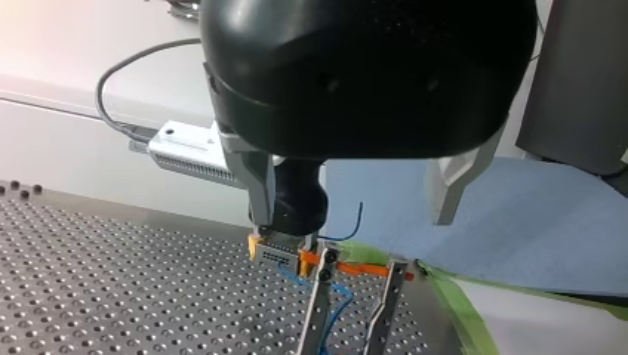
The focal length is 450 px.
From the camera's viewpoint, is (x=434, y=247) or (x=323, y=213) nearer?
(x=323, y=213)

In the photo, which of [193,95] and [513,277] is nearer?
[513,277]

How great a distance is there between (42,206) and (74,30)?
2.202 ft

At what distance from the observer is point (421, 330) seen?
1.510ft

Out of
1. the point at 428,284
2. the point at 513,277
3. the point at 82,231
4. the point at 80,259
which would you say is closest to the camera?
the point at 80,259

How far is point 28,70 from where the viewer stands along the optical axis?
105.1 centimetres

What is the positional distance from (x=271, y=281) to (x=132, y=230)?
189 mm

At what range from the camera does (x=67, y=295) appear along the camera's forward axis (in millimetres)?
388

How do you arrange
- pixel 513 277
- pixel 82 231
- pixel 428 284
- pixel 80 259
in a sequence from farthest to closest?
pixel 513 277 > pixel 428 284 > pixel 82 231 > pixel 80 259

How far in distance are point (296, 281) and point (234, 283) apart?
0.236ft

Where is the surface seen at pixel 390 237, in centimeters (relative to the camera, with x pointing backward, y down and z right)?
(-73.8, 7.5, 11.7)

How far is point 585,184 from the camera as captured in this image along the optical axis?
1.006 m

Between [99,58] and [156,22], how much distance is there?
0.159m

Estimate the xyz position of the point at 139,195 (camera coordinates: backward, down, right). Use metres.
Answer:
(-1.071, 0.010, -0.425)

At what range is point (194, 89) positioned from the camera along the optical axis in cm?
118.2

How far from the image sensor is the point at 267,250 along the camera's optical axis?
429mm

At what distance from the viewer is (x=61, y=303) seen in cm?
37.3

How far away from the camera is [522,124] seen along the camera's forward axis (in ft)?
3.843

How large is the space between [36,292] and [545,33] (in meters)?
1.160

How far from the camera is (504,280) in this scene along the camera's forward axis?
0.687m

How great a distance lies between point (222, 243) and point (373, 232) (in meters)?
0.279

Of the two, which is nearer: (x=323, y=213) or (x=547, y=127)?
(x=323, y=213)

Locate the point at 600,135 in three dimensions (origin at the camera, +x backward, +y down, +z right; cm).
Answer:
(-102.9, -12.8, 64.1)
